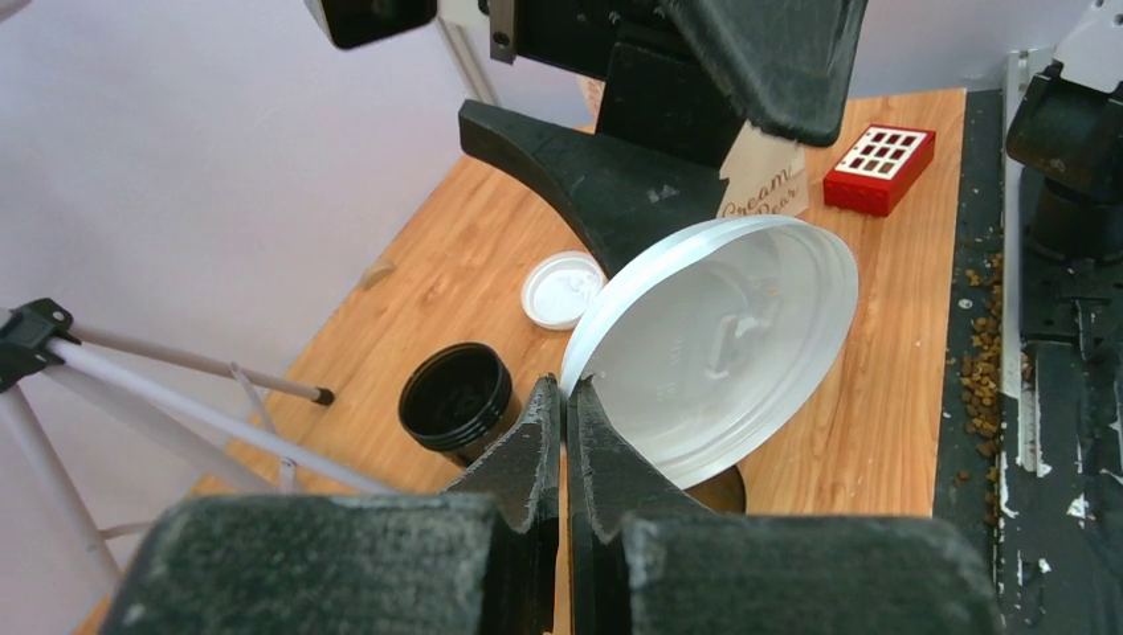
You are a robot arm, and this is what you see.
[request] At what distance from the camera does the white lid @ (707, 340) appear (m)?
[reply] Approx. 0.160 m.
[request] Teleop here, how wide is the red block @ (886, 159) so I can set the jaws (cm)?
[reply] Approx. 7.0 cm.
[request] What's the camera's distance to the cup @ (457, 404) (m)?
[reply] Approx. 0.493 m.
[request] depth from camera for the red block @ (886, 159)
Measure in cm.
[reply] Approx. 54.8 cm.
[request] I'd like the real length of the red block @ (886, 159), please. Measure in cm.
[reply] Approx. 10.4 cm.
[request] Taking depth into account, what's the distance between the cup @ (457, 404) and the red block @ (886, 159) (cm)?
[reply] Approx. 46.6 cm.
